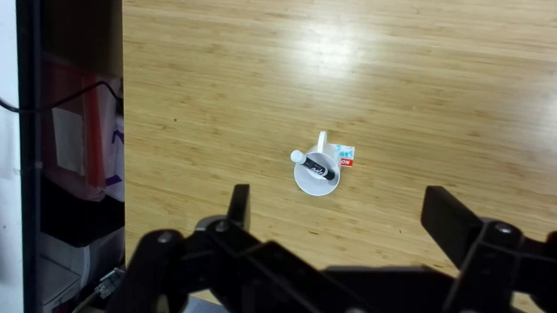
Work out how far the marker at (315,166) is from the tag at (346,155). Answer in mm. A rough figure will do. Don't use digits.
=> Ninety-five millimetres.
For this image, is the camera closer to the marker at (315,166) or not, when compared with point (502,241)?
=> Nope.
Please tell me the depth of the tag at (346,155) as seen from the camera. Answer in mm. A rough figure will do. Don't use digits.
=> Five hundred seventy millimetres.
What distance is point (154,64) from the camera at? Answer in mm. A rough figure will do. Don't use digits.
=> Six hundred twenty-seven millimetres.
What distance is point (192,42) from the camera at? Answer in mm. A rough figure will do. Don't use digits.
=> Five hundred ninety-two millimetres.
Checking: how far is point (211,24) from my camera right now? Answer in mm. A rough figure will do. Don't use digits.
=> Five hundred seventy-four millimetres.
